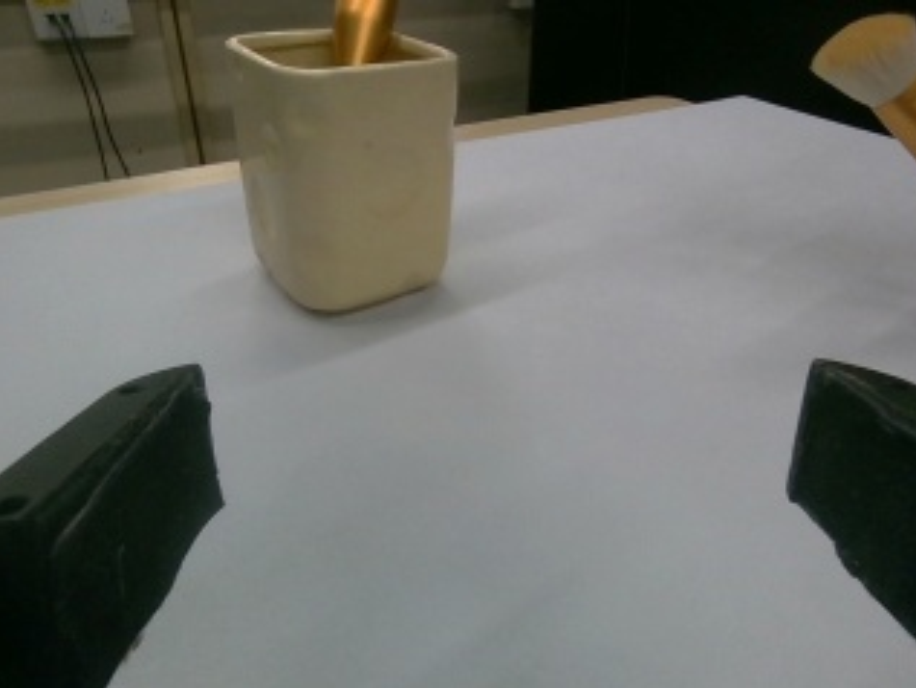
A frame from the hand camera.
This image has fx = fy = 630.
Can you estimate how wide the cup near (342, 128) actually is?
Answer:
9.6 cm
Depth reading at the cup near (342, 128)?
Answer:
24.0 cm
How far from the makeup brush near (351, 36) is the cup near (342, 128)?
Answer:
6.9 cm
